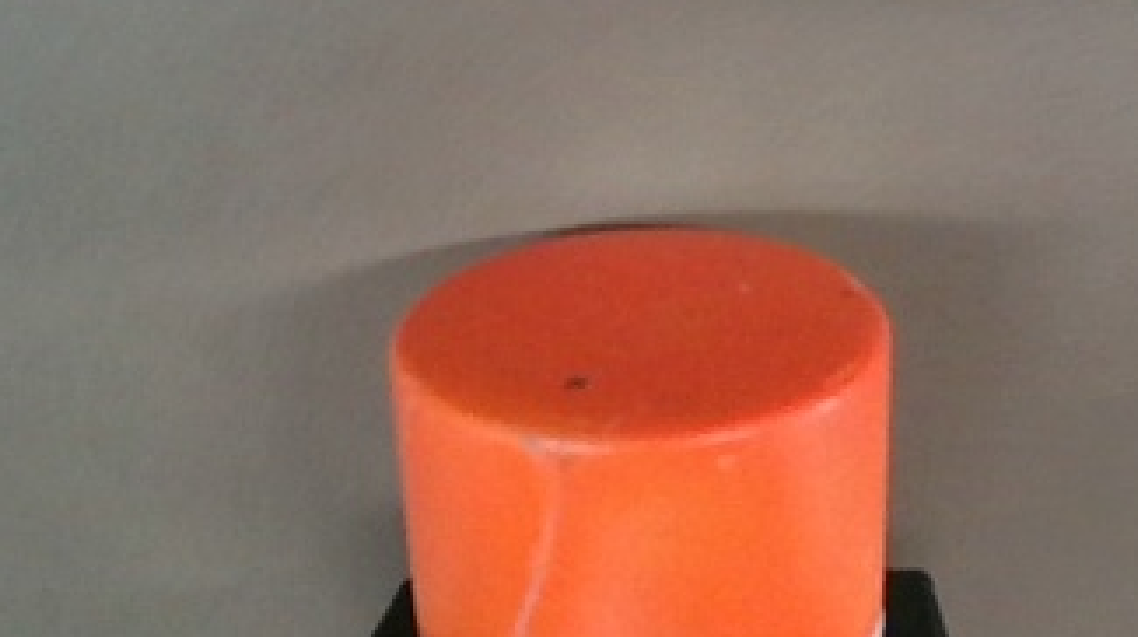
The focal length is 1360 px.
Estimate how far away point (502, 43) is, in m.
0.14
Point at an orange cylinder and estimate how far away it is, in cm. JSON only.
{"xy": [646, 414], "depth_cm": 10.7}
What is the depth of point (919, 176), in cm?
15.4
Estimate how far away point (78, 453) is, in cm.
15.1
